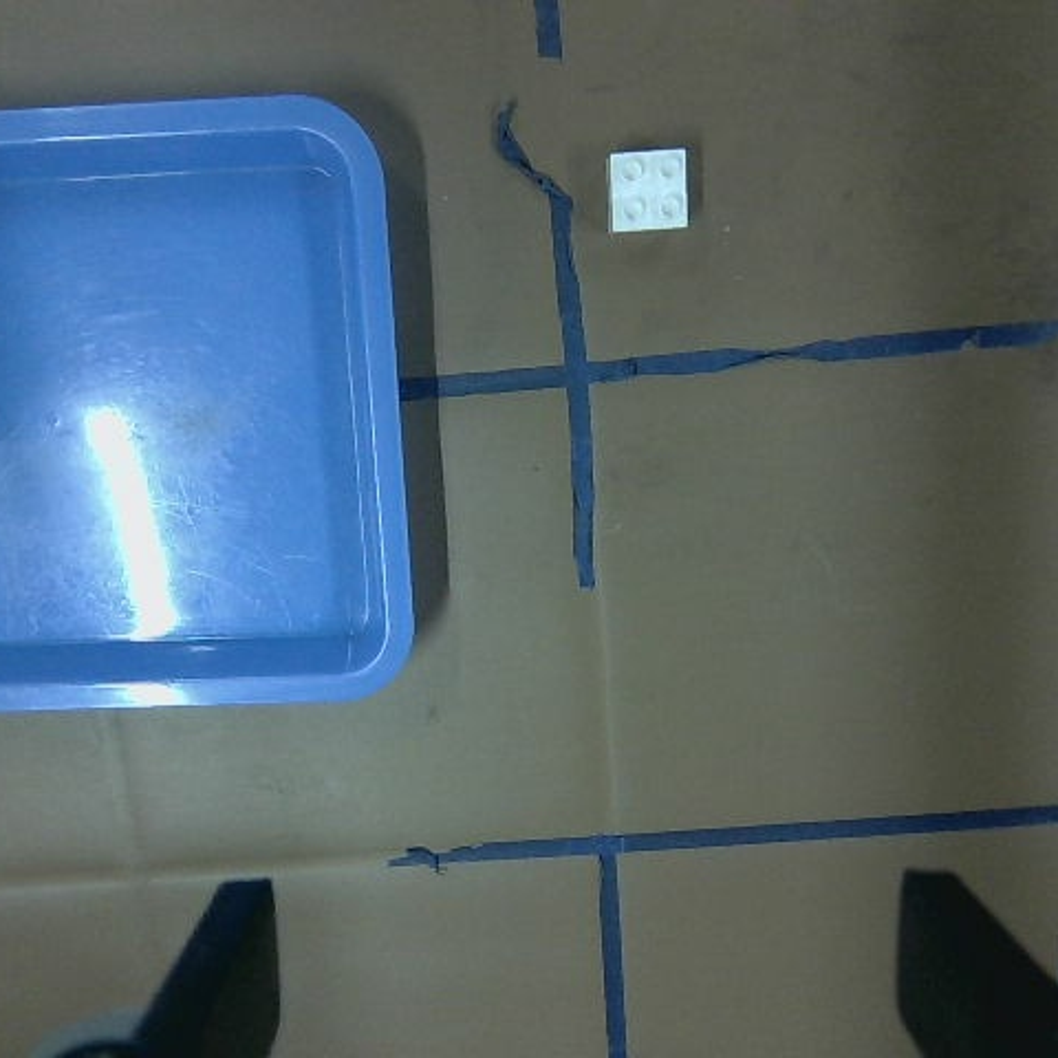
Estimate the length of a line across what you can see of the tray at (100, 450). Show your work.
Actual span ≈ 26.4 cm
Opposite edges: (87, 107), (104, 704)
Span in pixels = √((104 - 87)² + (704 - 107)²) = 597 px
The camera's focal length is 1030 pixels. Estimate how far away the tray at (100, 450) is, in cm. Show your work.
Depth = focal length × actual span / span in pixels = 1030 × 26.4 / 597 = 45.5 cm
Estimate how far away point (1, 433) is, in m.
0.483
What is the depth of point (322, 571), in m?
0.494
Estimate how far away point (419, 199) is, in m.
0.454
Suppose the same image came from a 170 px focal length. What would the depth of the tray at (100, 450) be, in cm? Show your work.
Depth = focal length × actual span / span in pixels = 170 × 26.4 / 597 = 7.5 cm
